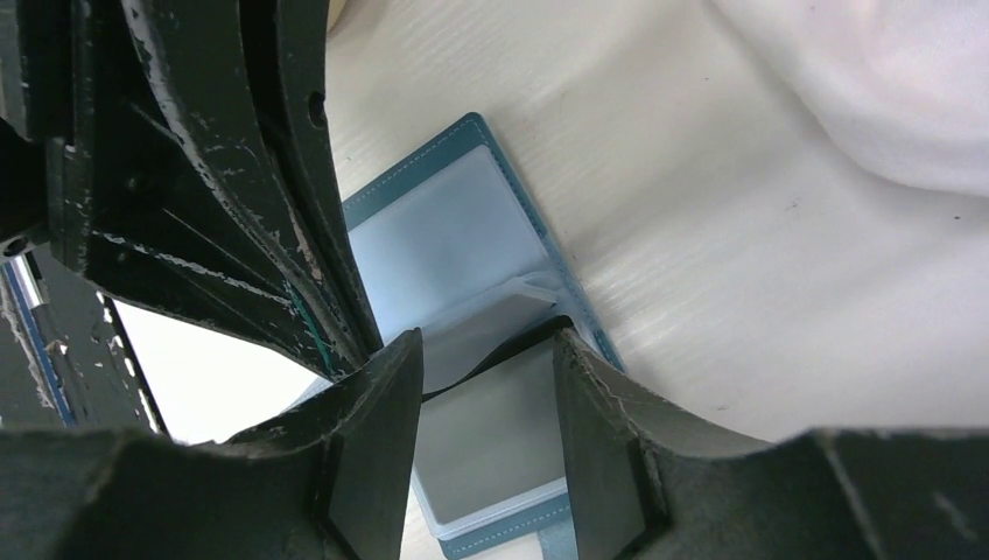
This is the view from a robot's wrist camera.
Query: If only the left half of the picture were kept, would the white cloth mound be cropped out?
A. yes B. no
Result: A
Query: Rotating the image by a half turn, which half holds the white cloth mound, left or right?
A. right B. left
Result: B
